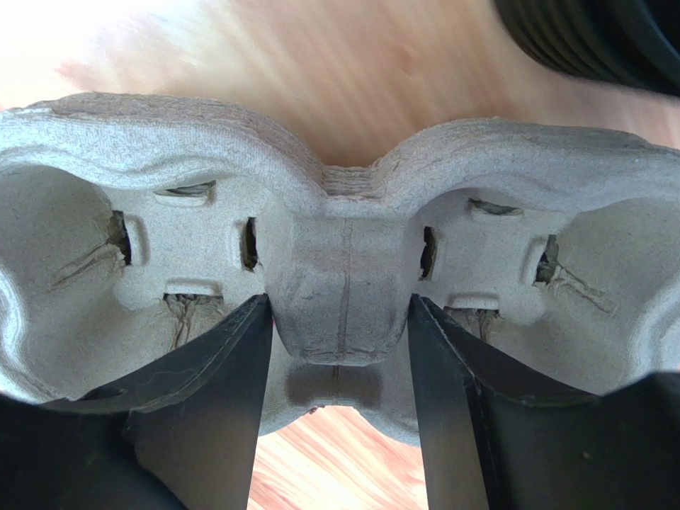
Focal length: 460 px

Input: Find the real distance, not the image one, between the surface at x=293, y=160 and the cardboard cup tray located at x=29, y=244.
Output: 82 mm.
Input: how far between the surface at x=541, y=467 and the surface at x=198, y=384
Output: 54 mm.
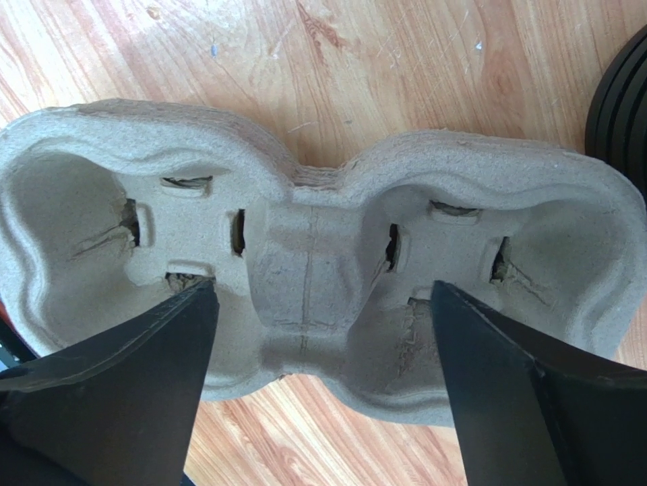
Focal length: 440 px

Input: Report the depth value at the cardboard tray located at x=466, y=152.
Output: 122 mm.
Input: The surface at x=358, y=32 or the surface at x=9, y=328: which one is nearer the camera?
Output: The surface at x=358, y=32.
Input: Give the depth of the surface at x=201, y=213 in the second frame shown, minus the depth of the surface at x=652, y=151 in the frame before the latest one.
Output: 74 mm.
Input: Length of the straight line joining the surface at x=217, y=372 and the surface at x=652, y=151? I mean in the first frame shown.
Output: 108 mm.
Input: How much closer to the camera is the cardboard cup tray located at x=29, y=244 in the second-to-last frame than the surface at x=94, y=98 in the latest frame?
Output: 62 mm.
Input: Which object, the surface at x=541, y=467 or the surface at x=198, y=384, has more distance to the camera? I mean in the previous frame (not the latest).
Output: The surface at x=198, y=384.
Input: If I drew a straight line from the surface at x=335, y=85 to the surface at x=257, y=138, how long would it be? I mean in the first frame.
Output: 69 mm.
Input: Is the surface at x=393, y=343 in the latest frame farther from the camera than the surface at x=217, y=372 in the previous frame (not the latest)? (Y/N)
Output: Y.
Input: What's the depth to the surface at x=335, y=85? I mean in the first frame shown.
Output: 164 mm.
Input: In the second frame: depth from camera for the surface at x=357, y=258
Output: 139 mm.
